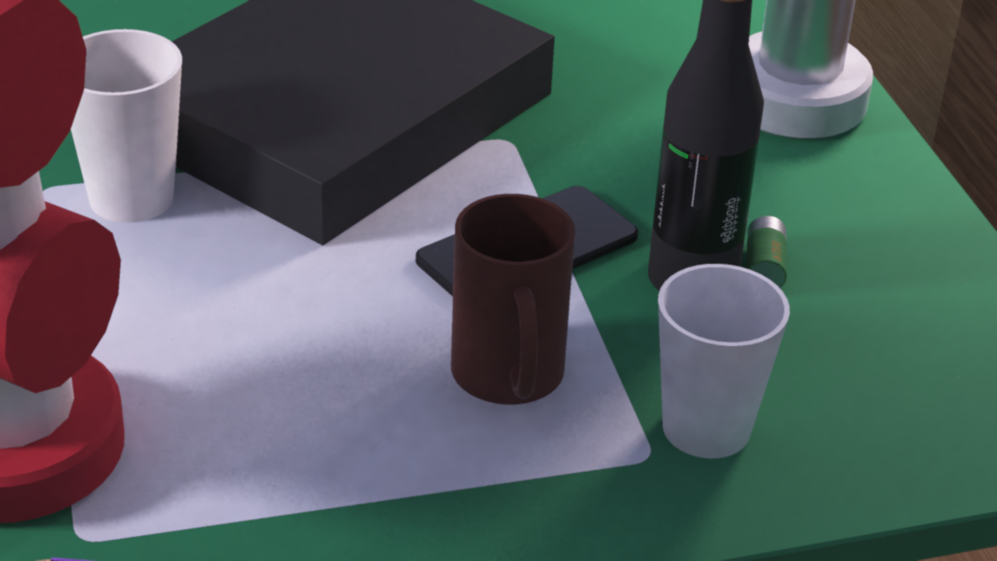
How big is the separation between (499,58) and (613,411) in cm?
33.0

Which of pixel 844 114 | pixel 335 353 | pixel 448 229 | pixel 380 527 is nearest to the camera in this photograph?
pixel 380 527

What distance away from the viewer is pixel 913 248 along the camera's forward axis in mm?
1324

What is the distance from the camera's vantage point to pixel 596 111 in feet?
4.736

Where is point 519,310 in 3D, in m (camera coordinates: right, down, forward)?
(0.012, 0.017, 1.113)

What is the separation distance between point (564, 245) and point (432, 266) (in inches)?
5.37

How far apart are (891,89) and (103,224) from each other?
212.8 centimetres

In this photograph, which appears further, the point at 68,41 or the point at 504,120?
the point at 504,120

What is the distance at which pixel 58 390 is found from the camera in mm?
1087

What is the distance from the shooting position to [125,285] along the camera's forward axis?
1.258 metres

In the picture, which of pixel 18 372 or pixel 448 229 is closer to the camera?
pixel 18 372

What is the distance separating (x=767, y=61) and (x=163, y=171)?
445 millimetres

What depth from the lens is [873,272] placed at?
1301 mm

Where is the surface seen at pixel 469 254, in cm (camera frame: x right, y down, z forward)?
(-1.7, -1.5, 112.7)

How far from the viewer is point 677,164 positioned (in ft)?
3.974

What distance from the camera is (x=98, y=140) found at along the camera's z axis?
4.147 ft

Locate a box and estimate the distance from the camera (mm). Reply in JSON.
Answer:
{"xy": [347, 100], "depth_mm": 1348}

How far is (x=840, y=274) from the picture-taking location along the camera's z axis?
4.256ft
